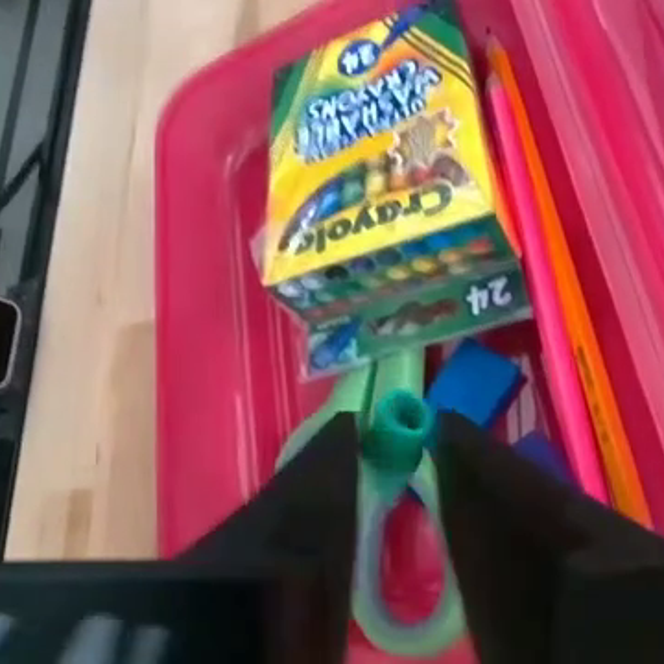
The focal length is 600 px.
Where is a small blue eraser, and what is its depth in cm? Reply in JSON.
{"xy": [476, 386], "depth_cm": 17.3}
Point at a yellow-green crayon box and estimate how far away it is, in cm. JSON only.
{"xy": [379, 176], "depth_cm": 17.7}
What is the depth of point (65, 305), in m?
0.282
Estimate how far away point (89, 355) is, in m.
0.264
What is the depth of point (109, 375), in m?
0.254
